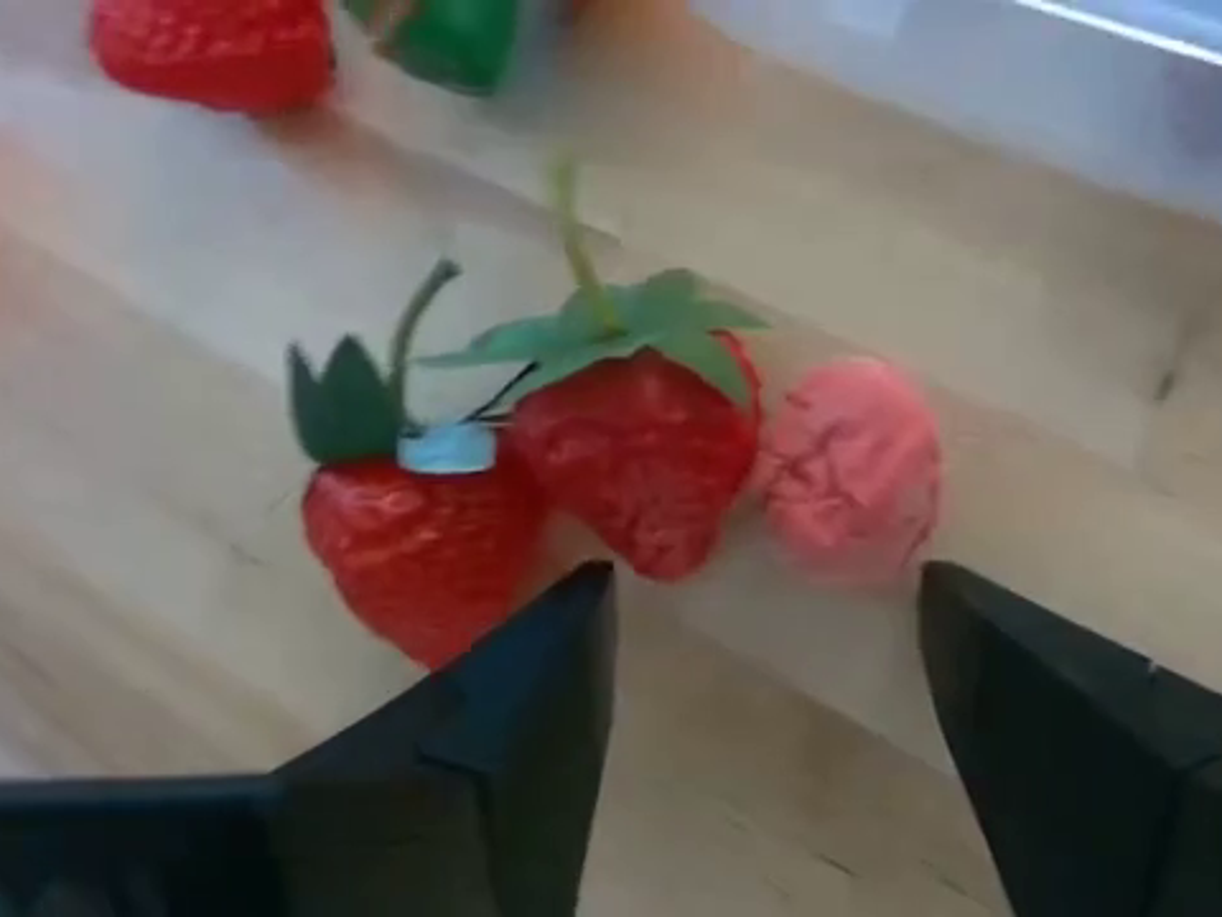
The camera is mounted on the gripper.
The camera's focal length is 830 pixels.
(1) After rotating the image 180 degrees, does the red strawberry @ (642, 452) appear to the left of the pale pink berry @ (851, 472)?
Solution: no
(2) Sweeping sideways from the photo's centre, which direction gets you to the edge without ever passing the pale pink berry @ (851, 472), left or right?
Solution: left
